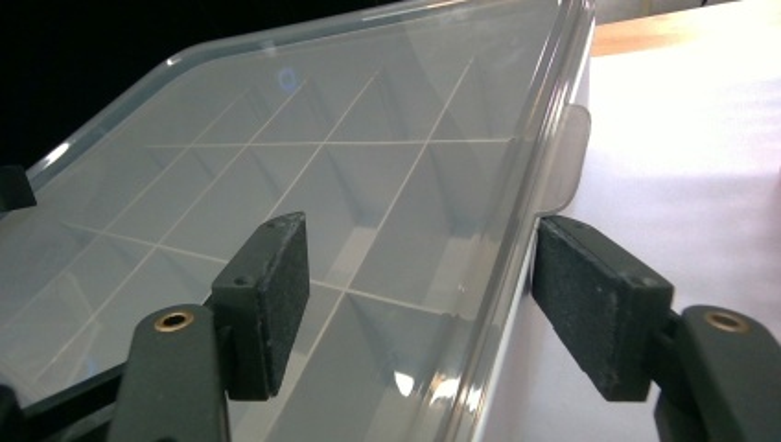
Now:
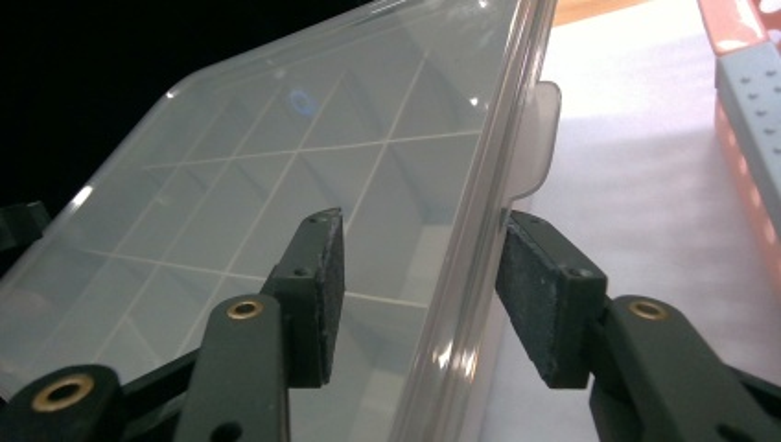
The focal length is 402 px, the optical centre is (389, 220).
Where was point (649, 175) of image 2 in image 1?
[703, 217]
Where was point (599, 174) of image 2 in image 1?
[647, 209]
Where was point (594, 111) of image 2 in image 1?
[642, 144]
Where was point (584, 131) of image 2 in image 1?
[632, 164]
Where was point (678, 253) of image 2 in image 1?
[737, 303]
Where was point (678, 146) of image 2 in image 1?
[736, 191]
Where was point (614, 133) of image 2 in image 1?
[664, 169]
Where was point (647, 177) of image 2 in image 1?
[701, 219]
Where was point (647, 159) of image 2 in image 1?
[701, 200]
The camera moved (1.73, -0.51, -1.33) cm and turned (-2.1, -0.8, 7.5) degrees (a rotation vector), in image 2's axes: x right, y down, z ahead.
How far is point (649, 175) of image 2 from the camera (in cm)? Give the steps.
Same point in image 1: (703, 217)
Lens distortion: small
Without the rotation = (703, 217) rotated by (2.1, 0.8, -7.5) degrees = (709, 160)
Parallax in x = 709 - 649 = 60 px
Pixels from centre = 709 - 389 = 320 px
Depth = (focal length * move right - pixels from centre * move ahead) / parallax = (402 * 1.73 - 320 * (-1.33)) / 60 = (695.46 - (-425.6)) / 60 = 1121.06 / 60 = 18.7 cm
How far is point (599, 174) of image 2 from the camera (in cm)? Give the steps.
Same point in image 1: (647, 209)
Lens distortion: small
Without the rotation = (647, 209) rotated by (2.1, 0.8, -7.5) degrees = (651, 160)
Parallax in x = 651 - 599 = 52 px
Pixels from centre = 651 - 389 = 262 px
Depth = (focal length * move right - pixels from centre * move ahead) / parallax = (402 * 1.73 - 262 * (-1.33)) / 52 = (695.46 - (-348.46)) / 52 = 1043.92 / 52 = 20.1 cm
